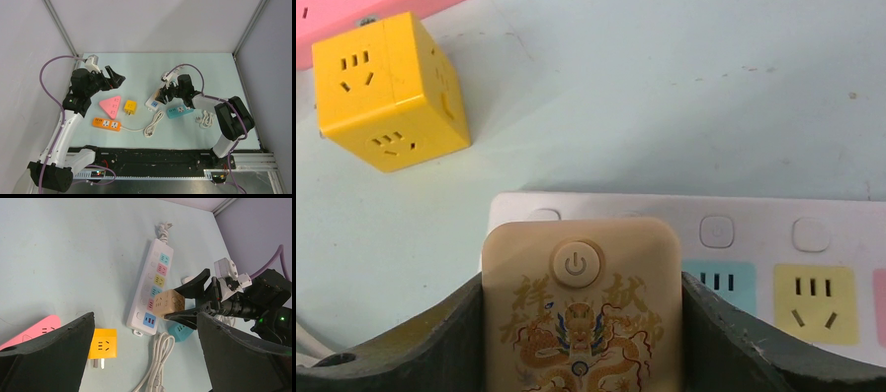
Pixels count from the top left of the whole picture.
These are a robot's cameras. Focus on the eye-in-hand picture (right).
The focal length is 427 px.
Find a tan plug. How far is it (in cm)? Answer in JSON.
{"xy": [583, 318], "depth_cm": 11.3}
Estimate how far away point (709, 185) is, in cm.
23.7
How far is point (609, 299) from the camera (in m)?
0.11
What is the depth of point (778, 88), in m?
0.25
